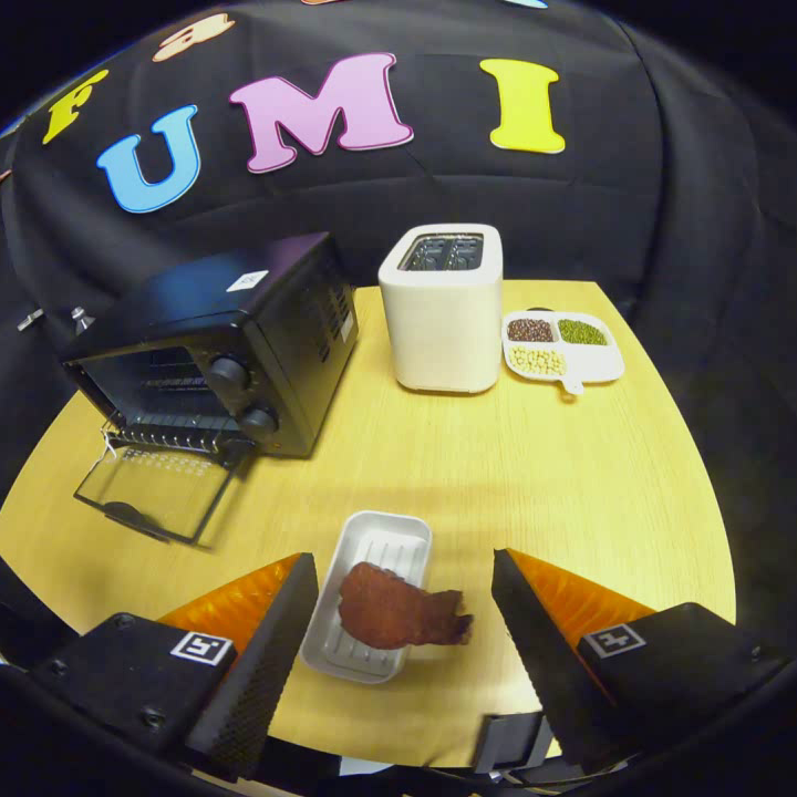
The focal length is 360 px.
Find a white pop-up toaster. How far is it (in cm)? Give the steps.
Position in the image: (444, 314)
Edge pixels: (384, 308), (501, 308)
Apparent size = 501 - 384 = 117 px
Physical size ≈ 11.6 cm
Depth = focal length · physical size / apparent size = 360 · 11.6 / 117 = 35.7 cm
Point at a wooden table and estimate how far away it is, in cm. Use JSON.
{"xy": [567, 476], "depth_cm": 30.4}
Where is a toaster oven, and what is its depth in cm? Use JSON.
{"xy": [211, 353], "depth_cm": 27.0}
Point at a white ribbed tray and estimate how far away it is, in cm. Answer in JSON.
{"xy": [371, 554], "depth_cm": 26.9}
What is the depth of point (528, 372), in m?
0.395
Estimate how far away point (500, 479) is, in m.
0.315
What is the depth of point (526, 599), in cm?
9.9
